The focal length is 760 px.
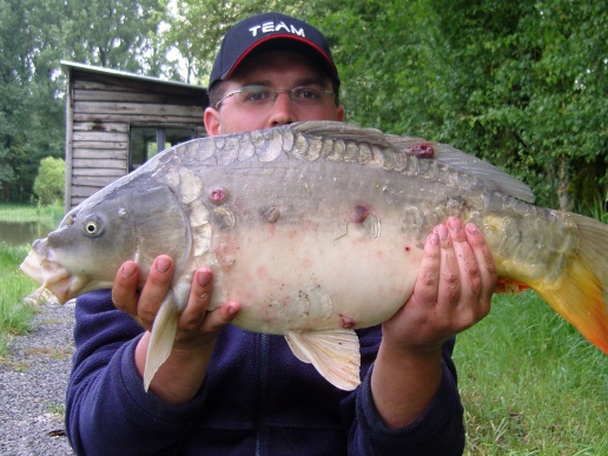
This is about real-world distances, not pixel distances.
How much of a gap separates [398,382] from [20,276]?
7219 mm

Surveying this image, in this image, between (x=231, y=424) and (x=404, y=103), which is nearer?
(x=231, y=424)

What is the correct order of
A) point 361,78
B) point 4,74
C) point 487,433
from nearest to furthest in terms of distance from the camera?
point 487,433 → point 361,78 → point 4,74

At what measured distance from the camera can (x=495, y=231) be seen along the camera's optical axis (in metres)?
1.23

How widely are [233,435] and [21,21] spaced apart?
112 ft

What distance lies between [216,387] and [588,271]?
698 mm

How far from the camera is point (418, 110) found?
6596 millimetres

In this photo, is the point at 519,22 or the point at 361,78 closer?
the point at 519,22

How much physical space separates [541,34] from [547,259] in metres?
3.66

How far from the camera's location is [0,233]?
16.3 metres

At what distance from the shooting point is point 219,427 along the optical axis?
138 centimetres

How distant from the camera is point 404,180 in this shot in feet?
3.98

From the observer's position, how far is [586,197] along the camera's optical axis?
5088 mm

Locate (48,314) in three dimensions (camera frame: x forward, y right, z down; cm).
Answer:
(656, -216, 73)

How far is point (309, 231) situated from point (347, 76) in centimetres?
772

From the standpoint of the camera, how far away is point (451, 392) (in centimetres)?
136

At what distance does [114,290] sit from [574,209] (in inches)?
175

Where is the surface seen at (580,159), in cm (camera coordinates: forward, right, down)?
(510, 190, -47)

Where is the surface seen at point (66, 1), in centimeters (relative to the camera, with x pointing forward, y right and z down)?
(3279, -1009, -964)

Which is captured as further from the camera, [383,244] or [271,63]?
[271,63]

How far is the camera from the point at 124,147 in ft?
34.7

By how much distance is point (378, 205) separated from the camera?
119cm

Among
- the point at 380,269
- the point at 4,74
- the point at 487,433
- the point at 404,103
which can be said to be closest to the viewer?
the point at 380,269
